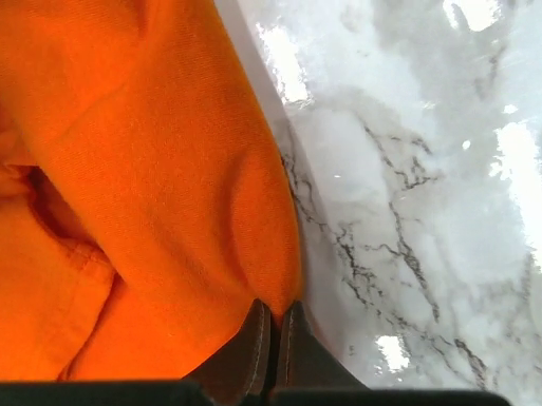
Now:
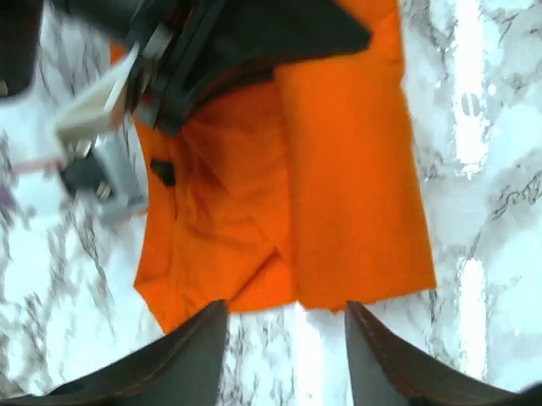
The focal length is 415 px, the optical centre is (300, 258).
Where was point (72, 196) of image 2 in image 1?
moved
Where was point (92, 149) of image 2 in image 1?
out of view
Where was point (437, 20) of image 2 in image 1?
out of view
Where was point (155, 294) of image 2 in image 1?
out of view
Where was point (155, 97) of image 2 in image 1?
moved
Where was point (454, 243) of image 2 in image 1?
[491, 279]
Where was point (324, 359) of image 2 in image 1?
out of view
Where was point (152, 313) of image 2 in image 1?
out of view
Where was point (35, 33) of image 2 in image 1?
moved
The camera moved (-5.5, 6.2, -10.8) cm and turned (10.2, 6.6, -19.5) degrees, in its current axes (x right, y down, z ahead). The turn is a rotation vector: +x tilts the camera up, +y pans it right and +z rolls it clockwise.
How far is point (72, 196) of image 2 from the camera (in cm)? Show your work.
Match in image 1: it moved, so can't triangulate
Depth: about 17.1 cm
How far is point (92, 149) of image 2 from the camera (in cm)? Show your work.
Match in image 1: out of view, so can't triangulate
Depth: about 17.4 cm
